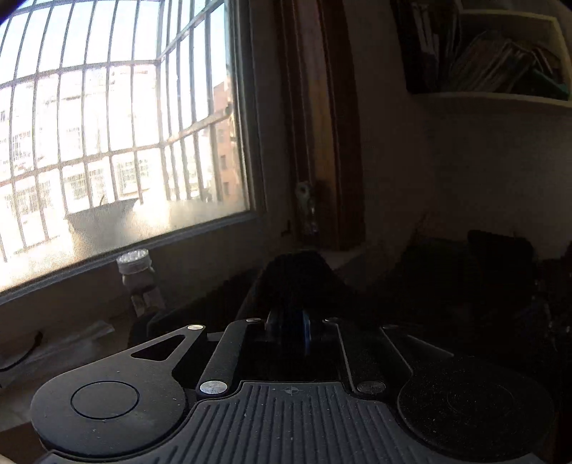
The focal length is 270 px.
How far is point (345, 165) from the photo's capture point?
0.432 m

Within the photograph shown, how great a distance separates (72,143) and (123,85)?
0.111m

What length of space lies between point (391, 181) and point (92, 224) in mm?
604

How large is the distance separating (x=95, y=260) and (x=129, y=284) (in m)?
0.085

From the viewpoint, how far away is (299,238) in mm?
517

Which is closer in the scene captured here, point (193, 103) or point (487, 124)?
point (193, 103)

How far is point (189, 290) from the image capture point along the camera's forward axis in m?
0.365

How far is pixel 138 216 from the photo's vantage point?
0.331 metres

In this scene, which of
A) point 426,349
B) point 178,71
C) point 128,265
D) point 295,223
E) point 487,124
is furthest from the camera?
point 487,124

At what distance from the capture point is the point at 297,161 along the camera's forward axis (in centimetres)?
46.7

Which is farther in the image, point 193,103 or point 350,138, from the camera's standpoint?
point 350,138

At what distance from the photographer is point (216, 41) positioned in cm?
35.6

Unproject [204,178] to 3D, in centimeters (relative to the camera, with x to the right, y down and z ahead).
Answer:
(-13.5, -9.7, 40.1)

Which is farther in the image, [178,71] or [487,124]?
[487,124]

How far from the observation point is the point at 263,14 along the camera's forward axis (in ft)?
1.211

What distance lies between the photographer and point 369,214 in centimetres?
53.3

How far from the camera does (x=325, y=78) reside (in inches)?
14.95

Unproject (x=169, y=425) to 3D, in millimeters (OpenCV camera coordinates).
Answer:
(-25, 38, 41)

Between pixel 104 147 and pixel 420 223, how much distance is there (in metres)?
0.811

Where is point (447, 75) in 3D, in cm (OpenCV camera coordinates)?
(43.9, -46.0, 54.2)

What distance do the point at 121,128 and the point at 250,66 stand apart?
243 millimetres

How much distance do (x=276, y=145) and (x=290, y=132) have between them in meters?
0.037

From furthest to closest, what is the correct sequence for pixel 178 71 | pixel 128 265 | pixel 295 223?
pixel 295 223, pixel 178 71, pixel 128 265
